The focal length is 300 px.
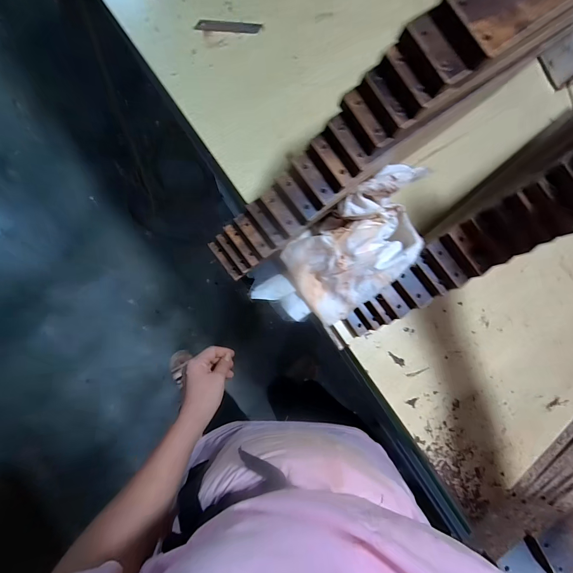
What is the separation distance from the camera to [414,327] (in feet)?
1.426

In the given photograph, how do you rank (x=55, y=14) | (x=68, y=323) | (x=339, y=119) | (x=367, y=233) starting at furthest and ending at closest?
(x=55, y=14) → (x=68, y=323) → (x=367, y=233) → (x=339, y=119)

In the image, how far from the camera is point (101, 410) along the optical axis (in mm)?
1151

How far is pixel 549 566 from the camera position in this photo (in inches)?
13.78

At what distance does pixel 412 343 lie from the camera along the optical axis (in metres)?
0.433

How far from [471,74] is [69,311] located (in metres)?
1.415

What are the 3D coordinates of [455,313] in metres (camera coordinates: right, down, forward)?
(0.256, 0.041, 0.447)

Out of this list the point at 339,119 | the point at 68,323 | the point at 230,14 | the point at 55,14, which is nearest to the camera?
the point at 339,119

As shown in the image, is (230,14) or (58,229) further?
(58,229)

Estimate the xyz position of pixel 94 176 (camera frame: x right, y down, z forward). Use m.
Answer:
(-0.867, -0.500, 1.335)

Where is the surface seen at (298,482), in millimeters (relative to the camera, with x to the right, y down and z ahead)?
(13, 205, 309)

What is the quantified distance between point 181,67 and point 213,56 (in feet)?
0.172

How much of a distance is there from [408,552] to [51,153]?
171.3 cm

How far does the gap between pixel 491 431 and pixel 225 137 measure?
0.587 metres

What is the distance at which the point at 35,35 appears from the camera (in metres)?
1.290

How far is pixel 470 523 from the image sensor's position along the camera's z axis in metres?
0.414

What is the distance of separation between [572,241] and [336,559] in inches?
22.05

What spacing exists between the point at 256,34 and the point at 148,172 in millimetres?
892

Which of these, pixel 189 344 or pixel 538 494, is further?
pixel 189 344

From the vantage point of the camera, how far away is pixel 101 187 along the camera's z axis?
134.9 centimetres

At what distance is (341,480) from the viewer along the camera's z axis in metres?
0.317

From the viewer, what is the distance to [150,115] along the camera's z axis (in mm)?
1146
